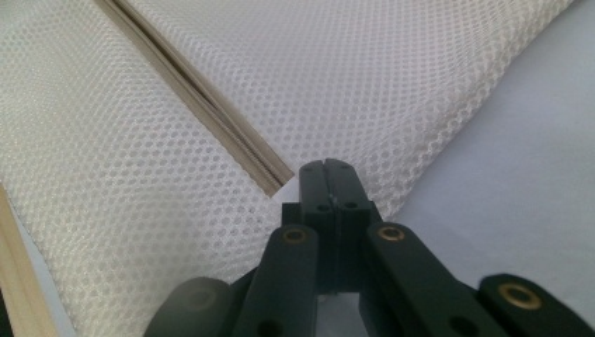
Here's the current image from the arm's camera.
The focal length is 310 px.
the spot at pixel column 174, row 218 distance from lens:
0.097 m.
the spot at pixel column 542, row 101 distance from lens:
0.141 m.
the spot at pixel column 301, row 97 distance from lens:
0.127 m.
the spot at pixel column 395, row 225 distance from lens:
0.070 m.
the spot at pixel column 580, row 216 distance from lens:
0.115 m.
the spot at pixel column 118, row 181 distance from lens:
0.104 m.
